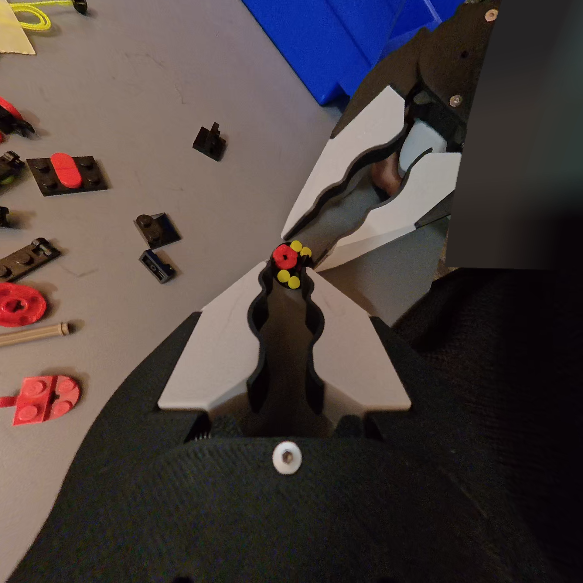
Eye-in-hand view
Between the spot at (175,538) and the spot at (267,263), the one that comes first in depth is the spot at (175,538).
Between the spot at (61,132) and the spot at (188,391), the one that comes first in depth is the spot at (188,391).
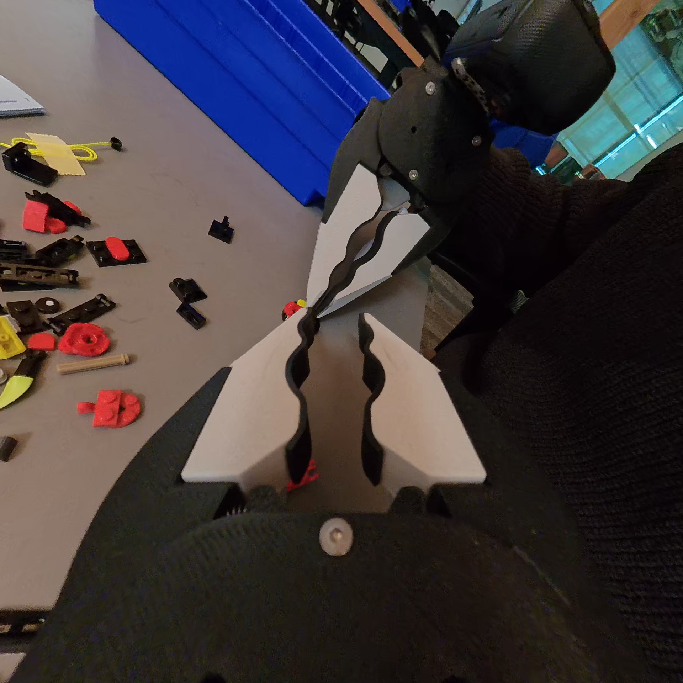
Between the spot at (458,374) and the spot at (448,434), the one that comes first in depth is the spot at (448,434).
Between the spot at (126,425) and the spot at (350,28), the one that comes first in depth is the spot at (126,425).
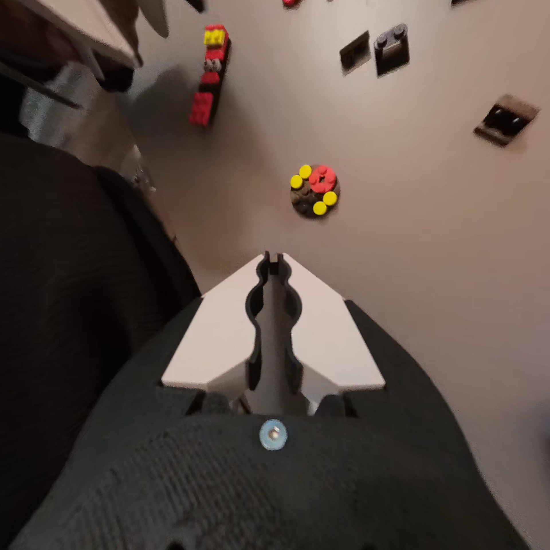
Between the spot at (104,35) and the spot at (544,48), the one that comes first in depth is the spot at (104,35).
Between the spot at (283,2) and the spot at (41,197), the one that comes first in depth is the spot at (283,2).
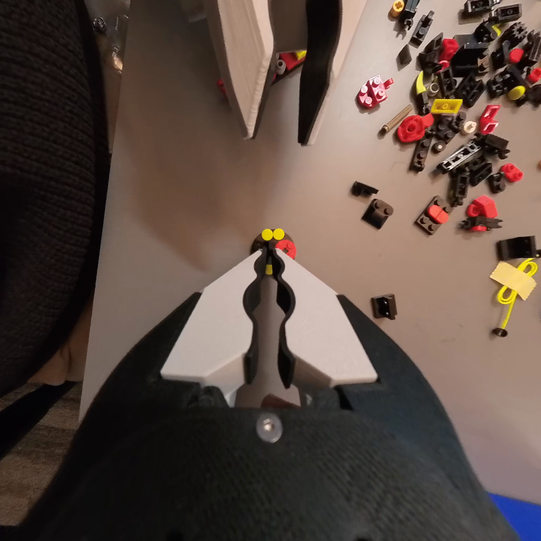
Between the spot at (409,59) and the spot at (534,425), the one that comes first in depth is the spot at (409,59).
